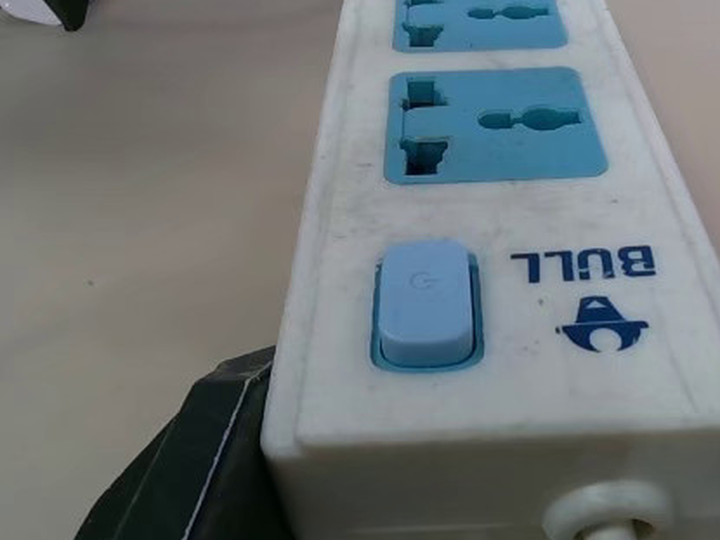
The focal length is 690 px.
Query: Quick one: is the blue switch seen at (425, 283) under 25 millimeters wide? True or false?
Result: True
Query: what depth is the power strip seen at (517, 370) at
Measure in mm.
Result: 73
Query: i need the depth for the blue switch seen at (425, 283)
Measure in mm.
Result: 77
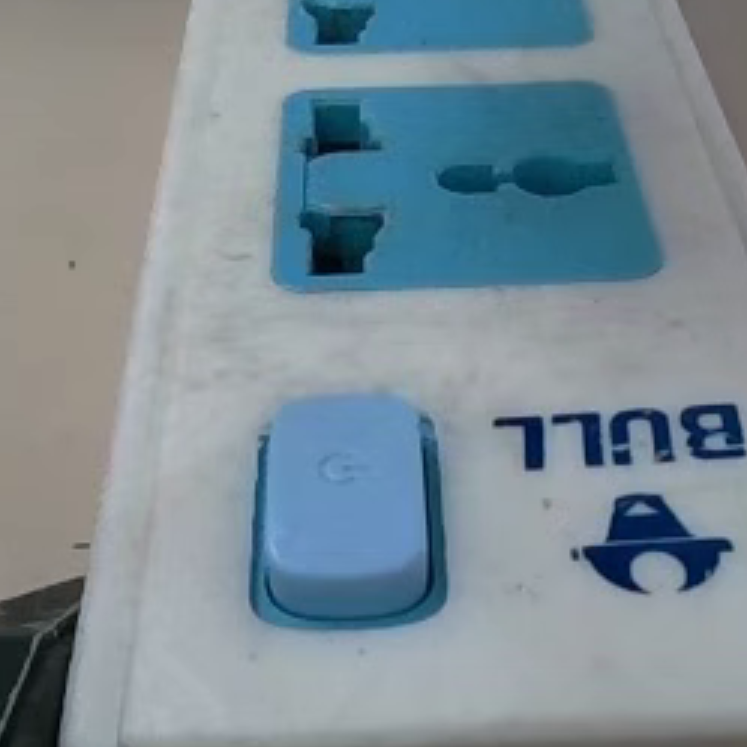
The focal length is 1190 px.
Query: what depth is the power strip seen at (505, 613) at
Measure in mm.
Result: 73
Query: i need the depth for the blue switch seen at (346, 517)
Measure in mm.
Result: 74
